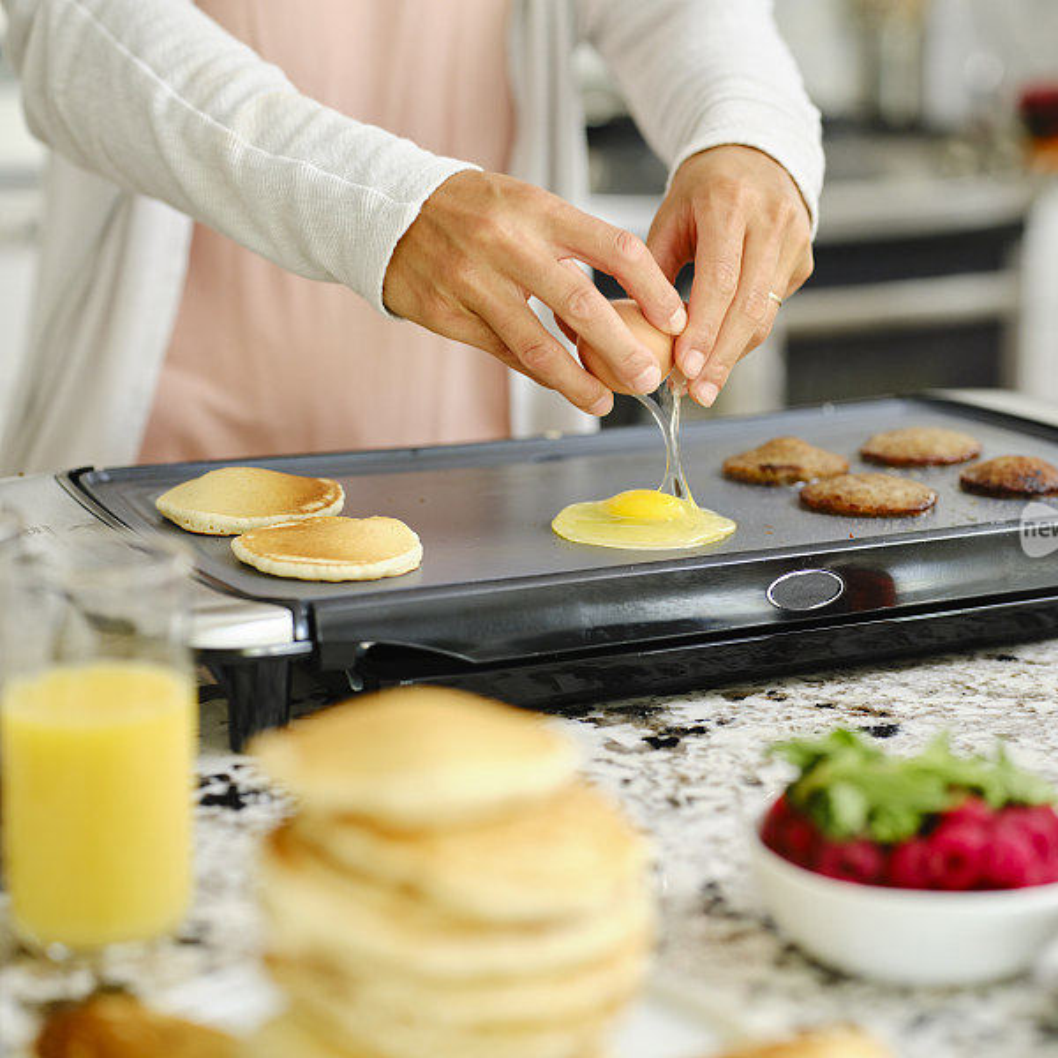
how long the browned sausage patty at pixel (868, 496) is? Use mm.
67 millimetres

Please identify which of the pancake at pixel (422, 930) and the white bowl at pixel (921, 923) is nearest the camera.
the pancake

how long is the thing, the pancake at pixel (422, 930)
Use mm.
110 millimetres

